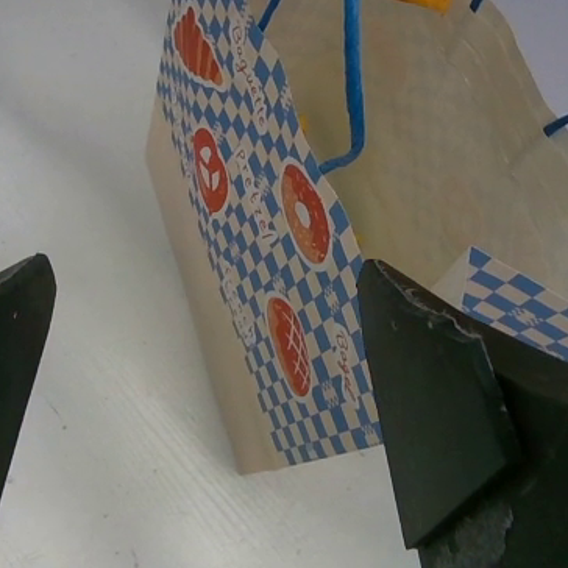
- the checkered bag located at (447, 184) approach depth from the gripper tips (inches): 6.9
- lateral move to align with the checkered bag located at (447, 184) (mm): 142 right
